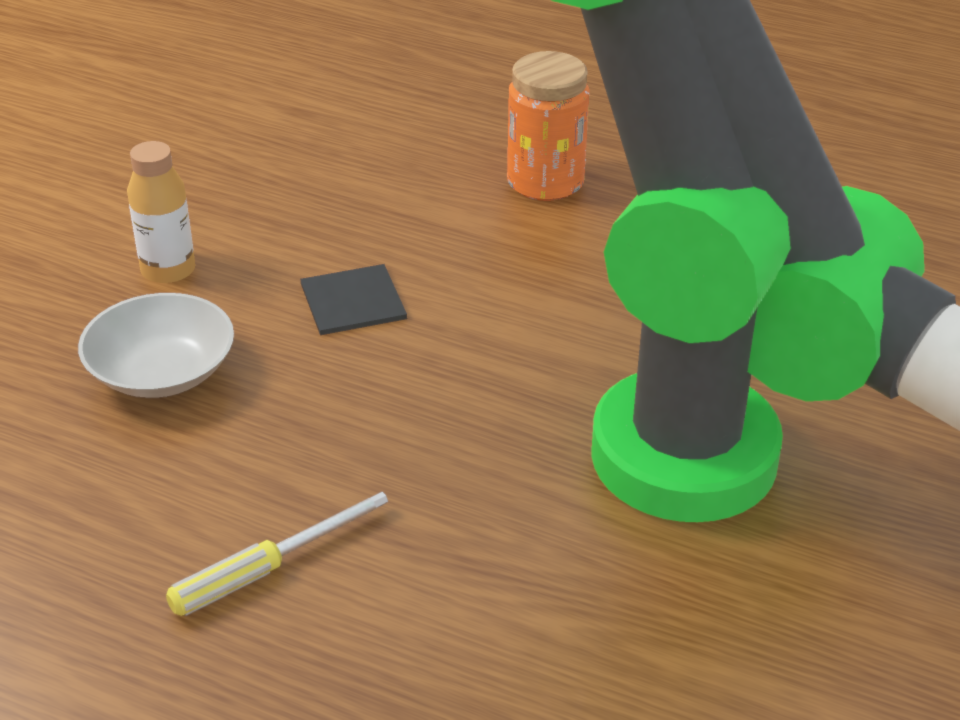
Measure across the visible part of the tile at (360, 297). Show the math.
True span ≈ 6.8 cm
Opposite edges: (310, 307), (395, 291)
Apparent span = √((395 − 310)² + (307 − 291)²) = 86 px
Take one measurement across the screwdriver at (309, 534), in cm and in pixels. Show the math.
True span ≈ 15.9 cm
Opposite edges: (169, 605), (386, 496)
Apparent span = √((386 − 169)² + (605 − 496)²) = 243 px
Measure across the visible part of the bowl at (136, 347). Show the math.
True span ≈ 10.9 cm
Opposite edges: (79, 355), (232, 335)
Apparent span = √((232 − 79)² + (355 − 335)²) = 154 px
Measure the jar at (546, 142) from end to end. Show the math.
True span ≈ 12.3 cm
Opposite edges: (545, 200), (550, 51)
Apparent span = √((550 − 545)² + (200 − 51)²) = 149 px
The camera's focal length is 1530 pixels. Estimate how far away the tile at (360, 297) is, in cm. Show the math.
Depth = focal length × true span / apparent span = 1530 × 6.8 / 86 = 121.0 cm
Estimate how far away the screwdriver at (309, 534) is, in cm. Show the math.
Depth = focal length × true span / apparent span = 1530 × 15.9 / 243 = 100.1 cm
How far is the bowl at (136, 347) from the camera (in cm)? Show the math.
Depth = focal length × true span / apparent span = 1530 × 10.9 / 154 = 108.3 cm
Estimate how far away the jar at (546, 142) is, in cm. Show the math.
Depth = focal length × true span / apparent span = 1530 × 12.3 / 149 = 126.3 cm
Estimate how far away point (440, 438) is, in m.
1.072
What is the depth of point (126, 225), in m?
1.271
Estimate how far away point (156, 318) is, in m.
1.149
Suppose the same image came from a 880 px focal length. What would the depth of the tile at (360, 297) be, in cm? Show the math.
Depth = focal length × true span / apparent span = 880 × 6.8 / 86 = 69.6 cm
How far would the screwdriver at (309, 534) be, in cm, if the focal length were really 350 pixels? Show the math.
Depth = focal length × true span / apparent span = 350 × 15.9 / 243 = 22.9 cm
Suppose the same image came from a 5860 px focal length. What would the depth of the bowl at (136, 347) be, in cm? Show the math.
Depth = focal length × true span / apparent span = 5860 × 10.9 / 154 = 414.8 cm
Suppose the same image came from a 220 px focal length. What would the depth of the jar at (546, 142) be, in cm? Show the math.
Depth = focal length × true span / apparent span = 220 × 12.3 / 149 = 18.2 cm
